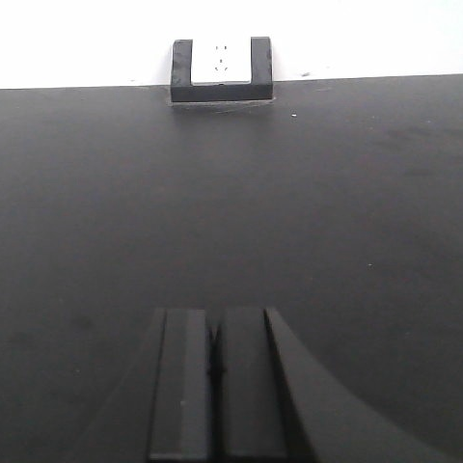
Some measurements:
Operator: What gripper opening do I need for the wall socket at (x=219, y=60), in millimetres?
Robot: Roughly 88 mm
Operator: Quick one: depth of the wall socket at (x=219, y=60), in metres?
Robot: Roughly 0.702 m
